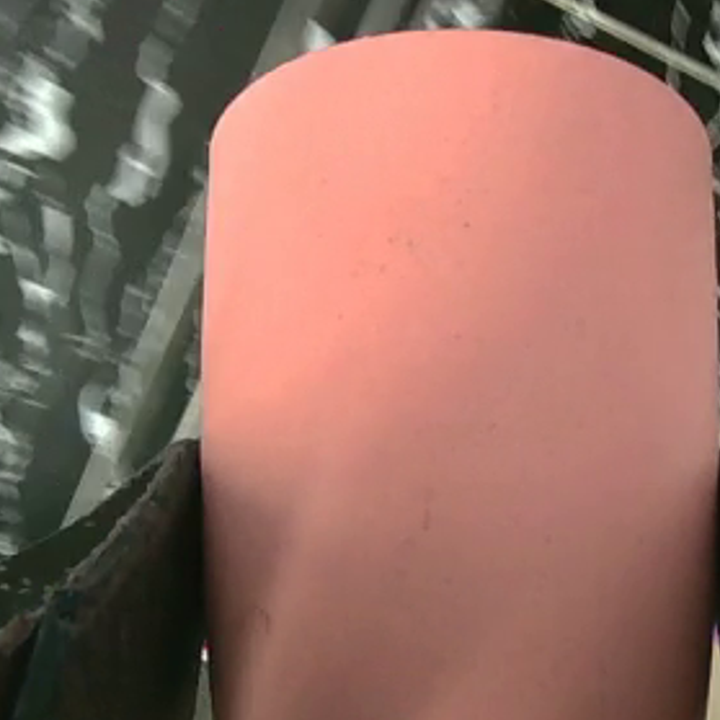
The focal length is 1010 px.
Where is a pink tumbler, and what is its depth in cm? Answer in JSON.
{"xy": [463, 339], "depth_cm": 10.3}
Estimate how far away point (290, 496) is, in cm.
10.6
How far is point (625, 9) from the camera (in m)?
0.357
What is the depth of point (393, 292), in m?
0.104
